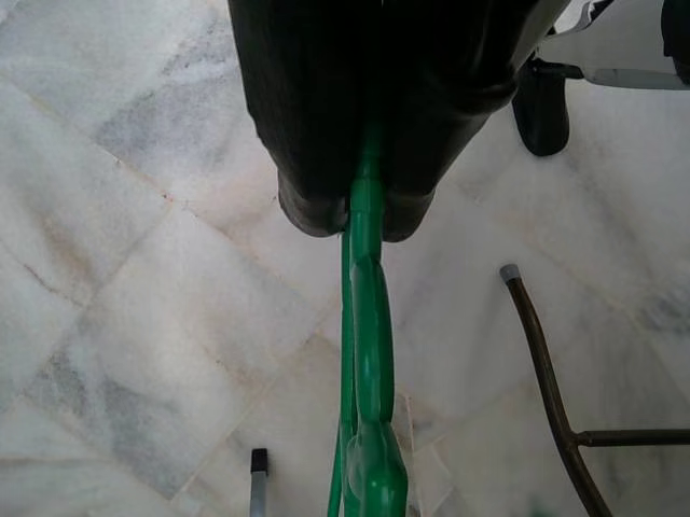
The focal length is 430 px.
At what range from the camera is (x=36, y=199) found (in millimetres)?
581

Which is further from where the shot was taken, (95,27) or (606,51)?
(95,27)

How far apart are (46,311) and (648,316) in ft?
2.791

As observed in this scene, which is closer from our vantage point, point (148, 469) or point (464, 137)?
point (464, 137)

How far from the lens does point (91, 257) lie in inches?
23.17

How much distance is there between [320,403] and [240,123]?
40.5 cm

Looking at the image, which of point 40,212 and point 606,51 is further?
point 40,212

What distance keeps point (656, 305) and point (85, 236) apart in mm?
811

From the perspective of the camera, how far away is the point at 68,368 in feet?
1.950

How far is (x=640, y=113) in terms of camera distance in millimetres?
595

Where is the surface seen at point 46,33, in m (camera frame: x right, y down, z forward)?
(-0.400, -0.313, 0.567)

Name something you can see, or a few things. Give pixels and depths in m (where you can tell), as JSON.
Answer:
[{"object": "green hanger", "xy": [367, 354]}, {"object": "brown metal leg", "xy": [546, 373], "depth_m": 0.499}]

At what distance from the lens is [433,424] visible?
60.9cm

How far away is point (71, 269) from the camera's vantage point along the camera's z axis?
588mm

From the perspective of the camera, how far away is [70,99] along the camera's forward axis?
1.882ft

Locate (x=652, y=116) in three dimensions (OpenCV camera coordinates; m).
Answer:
(0.431, -0.212, 0.596)

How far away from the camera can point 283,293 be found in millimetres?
599

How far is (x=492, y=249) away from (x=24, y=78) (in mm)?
677
